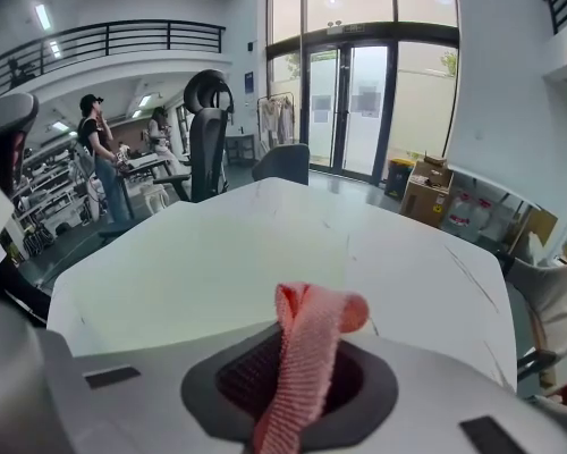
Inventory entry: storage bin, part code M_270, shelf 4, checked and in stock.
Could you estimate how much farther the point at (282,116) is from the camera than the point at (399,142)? 0.58 m
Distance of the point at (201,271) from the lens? 0.25 m
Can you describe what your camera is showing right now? I see a pink cloth in front of me over a large pale table, in a bright room with chairs, people on the left, glass doors at the back and boxes on the right.
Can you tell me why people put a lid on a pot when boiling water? A lid keeps the heat in, so the water boils faster.
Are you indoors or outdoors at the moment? I am indoors.
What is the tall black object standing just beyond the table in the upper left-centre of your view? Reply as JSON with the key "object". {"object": "office chair"}
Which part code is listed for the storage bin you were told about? The storage bin's part code is M_270.
